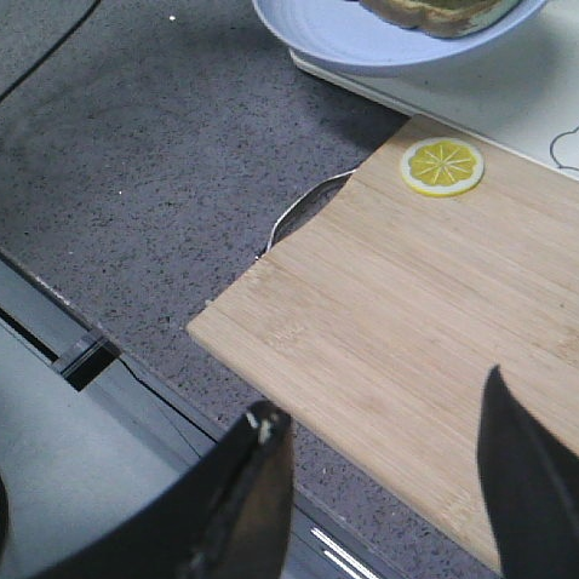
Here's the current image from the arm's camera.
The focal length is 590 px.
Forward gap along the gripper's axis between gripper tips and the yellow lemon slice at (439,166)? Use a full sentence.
Counting only the direction the gripper points, the yellow lemon slice at (439,166) is ahead of the jaw tips by 32.0 centimeters.
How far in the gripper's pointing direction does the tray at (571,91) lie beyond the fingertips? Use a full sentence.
Only counting the approach direction, the tray at (571,91) is forward of the fingertip plane by 40.9 centimeters.
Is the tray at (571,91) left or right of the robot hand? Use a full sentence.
Relative to my fingers, the tray at (571,91) is on my right.
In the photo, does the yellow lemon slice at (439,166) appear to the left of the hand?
nope
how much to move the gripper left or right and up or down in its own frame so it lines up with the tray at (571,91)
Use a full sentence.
To center the tray at (571,91) on the tool axis, the gripper moves 15.7 centimeters to the right and 4.1 centimeters up.
